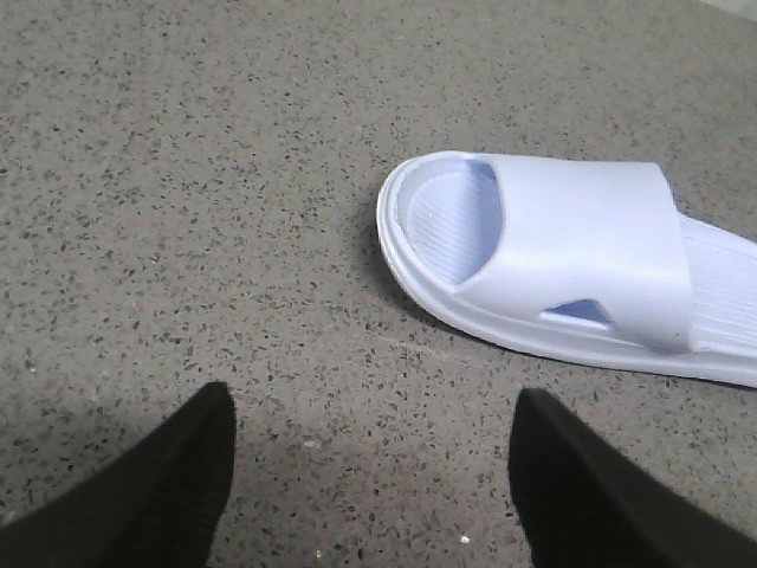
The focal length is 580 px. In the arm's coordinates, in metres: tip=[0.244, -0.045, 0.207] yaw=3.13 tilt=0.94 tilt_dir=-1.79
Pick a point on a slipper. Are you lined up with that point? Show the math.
Slipper: at (558, 259)
Going straight down, the gripper lands at: (285, 504)
Error right in the picture ≈ 0.092 m
Error up in the picture ≈ 0.090 m
Picture right, in the arm's axes = (cos(yaw), sin(yaw)) = (cos(3.13), sin(3.13)) = (-1.000, 0.012)
Picture up, in the arm's axes = (-sin(yaw), cos(yaw)) = (-0.012, -1.000)
Move = error right × picture right + error up × picture up = 0.092 × (-1.000, 0.012) + 0.090 × (-0.012, -1.000) = (-0.093, -0.089) m
Goal = tip + move = (0.244, -0.045) + (-0.093, -0.089) = (0.151, -0.134) m
Distance to move = √((-0.093)² + (-0.089)²) = 0.129 m
Lined up (within 0.02 m)? 0.129 ≥ 0.02, so no
